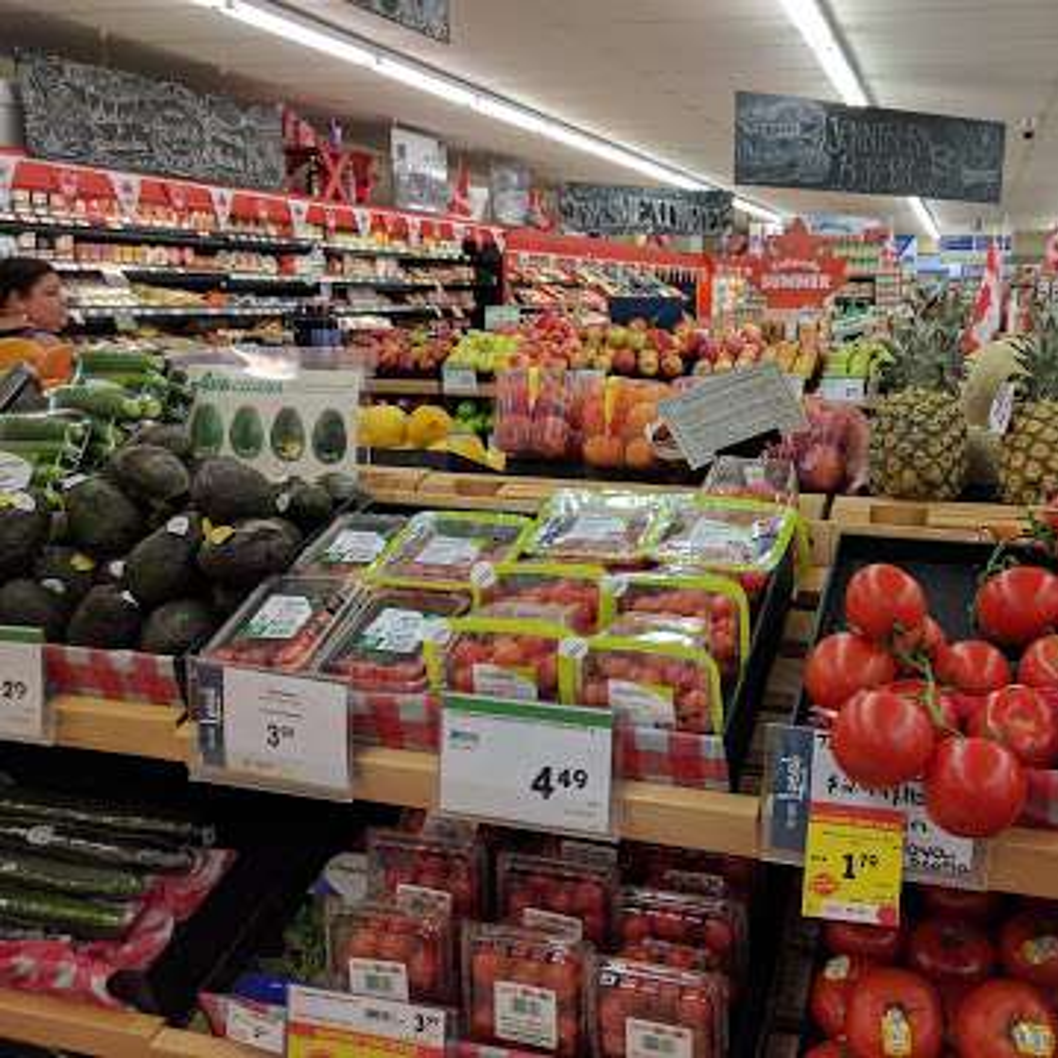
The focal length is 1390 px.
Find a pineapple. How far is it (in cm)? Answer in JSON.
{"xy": [921, 407], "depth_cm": 166.0}
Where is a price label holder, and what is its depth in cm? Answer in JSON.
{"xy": [833, 789], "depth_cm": 108.5}
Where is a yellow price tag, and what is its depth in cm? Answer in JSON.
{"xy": [853, 865], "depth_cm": 108.2}
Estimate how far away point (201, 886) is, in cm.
142.8
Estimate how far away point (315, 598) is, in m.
1.364
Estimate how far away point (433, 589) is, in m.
1.377
